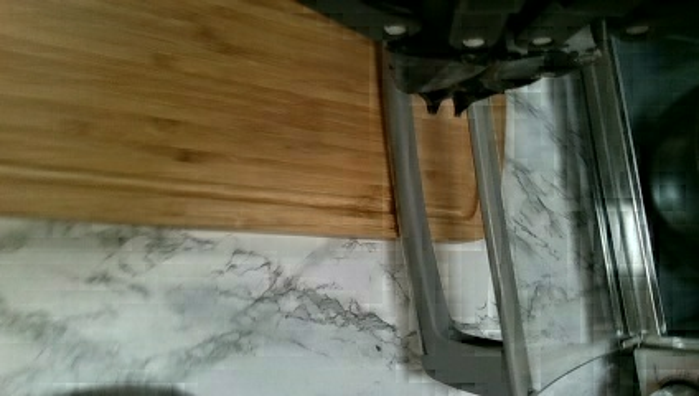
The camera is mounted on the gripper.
point (584, 362) depth estimate - 40 centimetres.
camera-to-point (274, 220) distance - 29 centimetres.
d(point (584, 362), point (28, 269)) - 38 centimetres.
Euclidean distance point (579, 75) to point (495, 167) - 18 centimetres.
distance camera to point (28, 269) - 25 centimetres.
